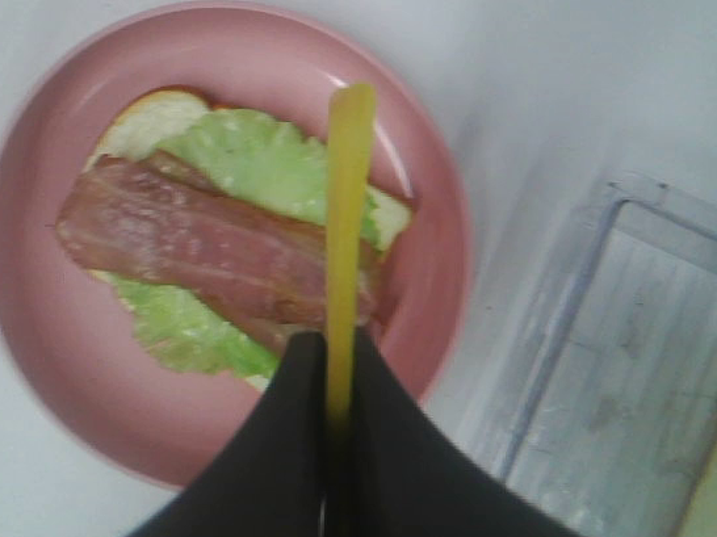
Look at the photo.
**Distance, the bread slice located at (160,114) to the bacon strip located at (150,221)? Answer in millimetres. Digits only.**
48

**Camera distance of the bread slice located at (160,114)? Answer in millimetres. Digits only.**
281

